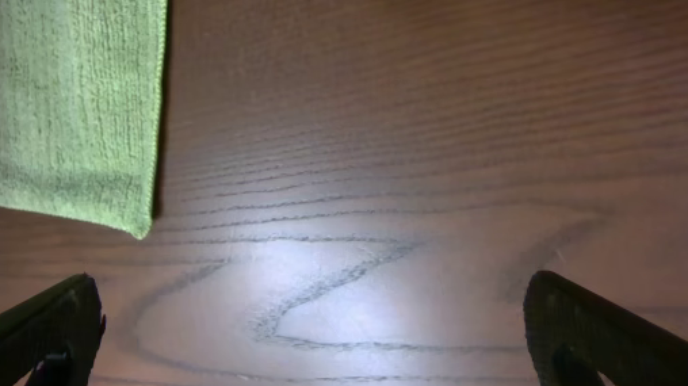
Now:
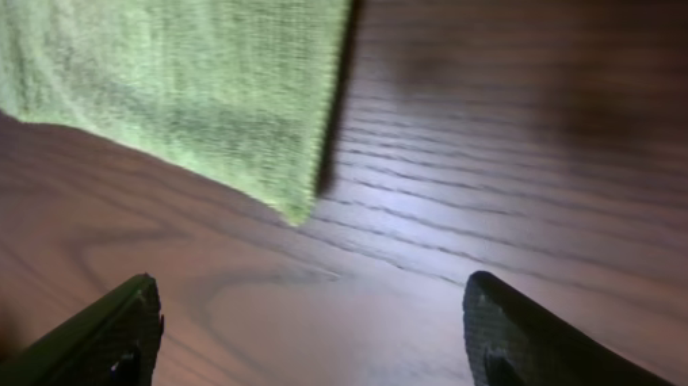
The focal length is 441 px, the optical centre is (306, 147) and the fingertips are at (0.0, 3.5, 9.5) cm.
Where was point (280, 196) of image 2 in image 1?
[131, 223]
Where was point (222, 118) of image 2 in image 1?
[90, 179]
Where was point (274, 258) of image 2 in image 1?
[177, 268]
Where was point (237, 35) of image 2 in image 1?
[99, 128]
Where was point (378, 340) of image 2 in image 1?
[256, 297]
